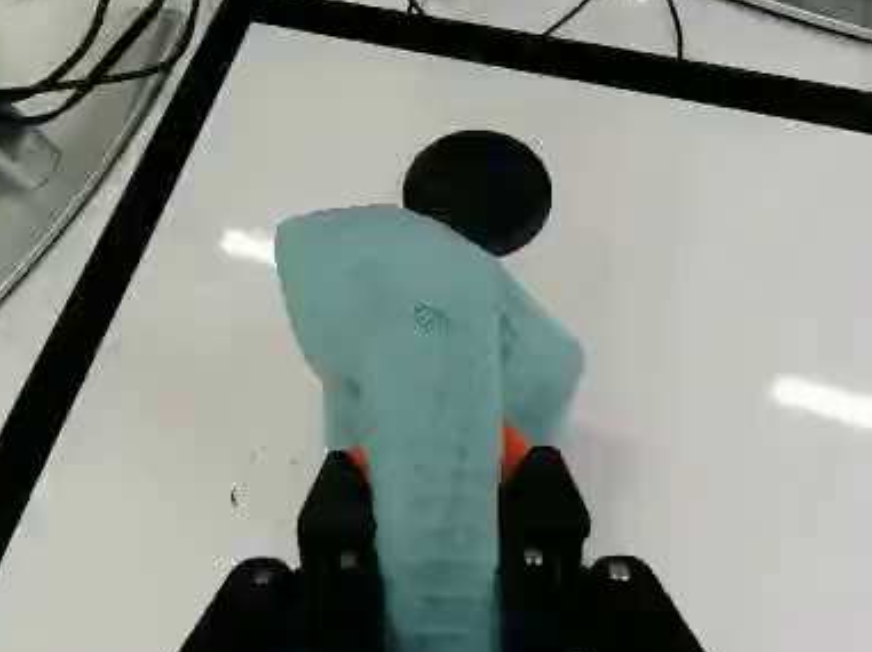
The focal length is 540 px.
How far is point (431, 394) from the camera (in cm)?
11.9
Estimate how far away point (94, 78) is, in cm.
36.5
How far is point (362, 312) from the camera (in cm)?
13.4
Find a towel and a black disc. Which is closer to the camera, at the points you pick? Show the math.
Towel: at (431, 351), depth ~ 12.3 cm
Black disc: at (477, 181), depth ~ 33.1 cm
Comparison: 12.3 < 33.1
Closer: towel
